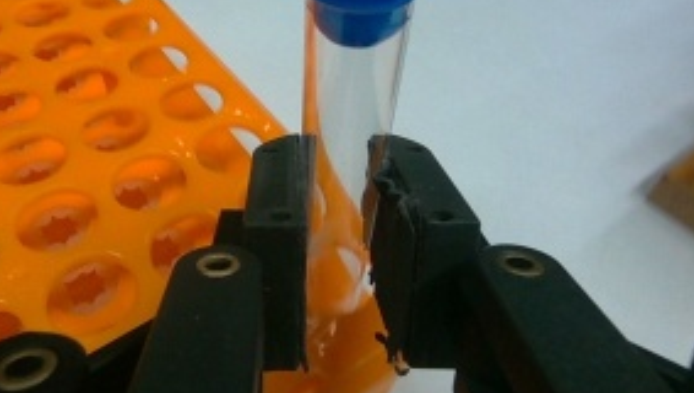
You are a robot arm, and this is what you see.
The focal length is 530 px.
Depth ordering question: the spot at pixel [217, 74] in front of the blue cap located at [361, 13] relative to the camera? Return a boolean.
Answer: false
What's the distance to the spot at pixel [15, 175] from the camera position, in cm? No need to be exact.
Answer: 12 centimeters
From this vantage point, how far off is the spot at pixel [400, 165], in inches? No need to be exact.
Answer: 3 inches
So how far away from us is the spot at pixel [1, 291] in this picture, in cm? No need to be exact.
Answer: 10 centimeters
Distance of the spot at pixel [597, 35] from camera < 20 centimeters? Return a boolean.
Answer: false
